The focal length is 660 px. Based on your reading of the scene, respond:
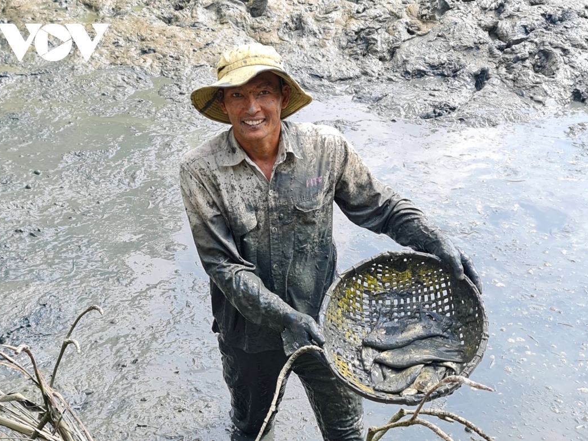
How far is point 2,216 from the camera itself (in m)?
5.02

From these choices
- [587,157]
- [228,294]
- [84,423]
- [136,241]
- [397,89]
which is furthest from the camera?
[397,89]

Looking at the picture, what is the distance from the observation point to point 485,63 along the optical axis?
24.0 ft

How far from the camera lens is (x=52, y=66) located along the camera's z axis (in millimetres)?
7300

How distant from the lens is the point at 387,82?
727 cm

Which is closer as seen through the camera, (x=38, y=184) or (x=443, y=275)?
(x=443, y=275)

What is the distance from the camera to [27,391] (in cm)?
350

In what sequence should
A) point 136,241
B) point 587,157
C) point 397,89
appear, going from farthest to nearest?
point 397,89
point 587,157
point 136,241

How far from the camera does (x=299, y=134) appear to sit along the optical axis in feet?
8.19

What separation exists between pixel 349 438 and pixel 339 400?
9.0 inches

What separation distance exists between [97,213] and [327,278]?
2904mm

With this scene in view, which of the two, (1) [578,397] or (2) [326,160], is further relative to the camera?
(1) [578,397]

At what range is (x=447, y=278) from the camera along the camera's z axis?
2.66m

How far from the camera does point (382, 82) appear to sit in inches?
287

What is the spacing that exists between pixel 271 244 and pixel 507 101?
4.87 m

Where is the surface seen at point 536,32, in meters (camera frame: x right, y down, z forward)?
(2.79, -2.17, 7.49)

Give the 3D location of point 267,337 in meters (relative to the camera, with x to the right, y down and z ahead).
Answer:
(-0.11, 0.47, 2.64)

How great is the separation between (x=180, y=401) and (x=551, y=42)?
5914 mm

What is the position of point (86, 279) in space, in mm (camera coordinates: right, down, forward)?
(-1374, 394, 4380)

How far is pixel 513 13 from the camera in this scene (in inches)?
310

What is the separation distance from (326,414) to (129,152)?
3834 millimetres

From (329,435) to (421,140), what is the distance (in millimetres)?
3770

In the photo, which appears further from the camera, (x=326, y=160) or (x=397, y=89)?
(x=397, y=89)
